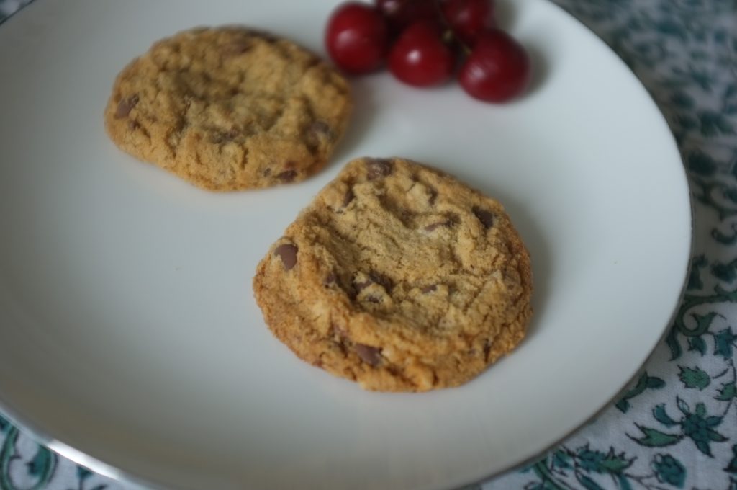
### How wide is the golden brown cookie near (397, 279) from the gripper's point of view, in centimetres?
approx. 7.3 centimeters

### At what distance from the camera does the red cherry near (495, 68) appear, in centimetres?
approx. 32.6 centimeters

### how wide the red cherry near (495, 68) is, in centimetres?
approx. 2.2 centimeters

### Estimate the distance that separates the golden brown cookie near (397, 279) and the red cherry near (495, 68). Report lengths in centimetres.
approx. 8.6 centimeters

